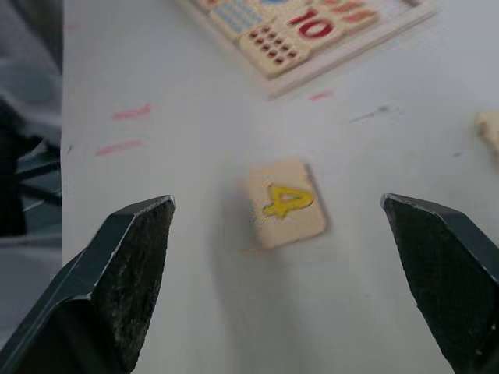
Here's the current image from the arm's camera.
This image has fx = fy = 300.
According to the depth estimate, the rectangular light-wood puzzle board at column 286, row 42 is 6.7 in from the camera.
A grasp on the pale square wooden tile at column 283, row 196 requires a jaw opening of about 1.1 in.
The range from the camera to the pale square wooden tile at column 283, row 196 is 5.0 in.
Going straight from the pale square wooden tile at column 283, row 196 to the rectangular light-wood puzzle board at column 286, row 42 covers 3.8 in.
